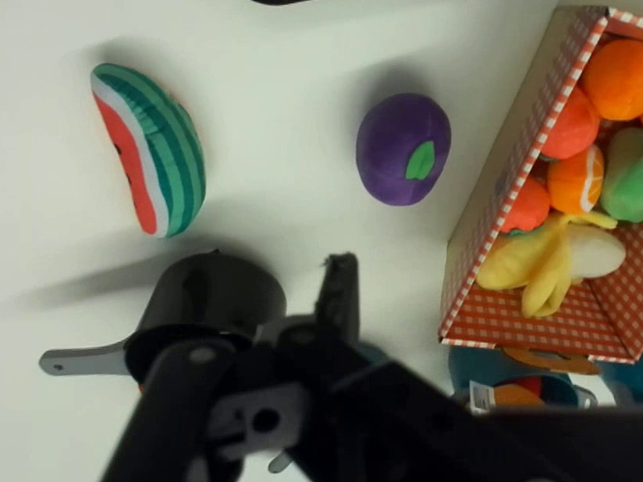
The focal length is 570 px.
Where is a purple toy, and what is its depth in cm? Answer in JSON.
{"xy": [398, 150], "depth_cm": 36.7}
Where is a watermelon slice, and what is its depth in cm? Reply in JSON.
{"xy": [157, 150], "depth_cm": 37.2}
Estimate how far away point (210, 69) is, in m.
0.396
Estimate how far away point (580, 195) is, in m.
0.435
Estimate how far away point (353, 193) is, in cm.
47.0
